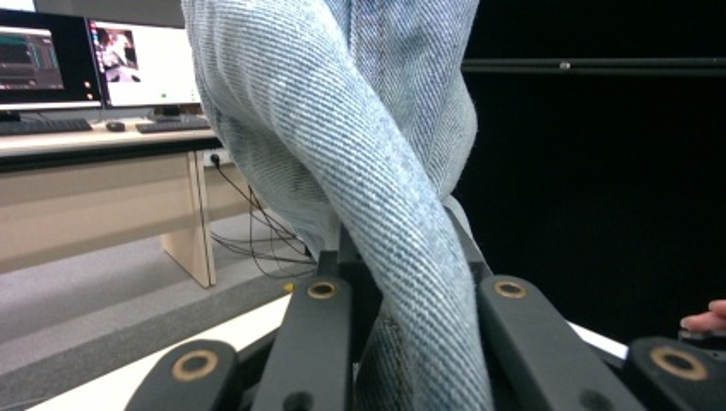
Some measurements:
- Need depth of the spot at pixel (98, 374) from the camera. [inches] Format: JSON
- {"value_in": 50.8}
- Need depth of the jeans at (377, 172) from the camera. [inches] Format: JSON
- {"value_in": 2.7}
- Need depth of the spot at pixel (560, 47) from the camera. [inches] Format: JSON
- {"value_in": 37.9}
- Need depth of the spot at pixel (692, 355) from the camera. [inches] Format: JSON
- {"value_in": 2.3}
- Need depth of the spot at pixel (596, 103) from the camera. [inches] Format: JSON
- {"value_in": 36.4}
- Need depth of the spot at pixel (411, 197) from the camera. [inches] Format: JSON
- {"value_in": 2.7}
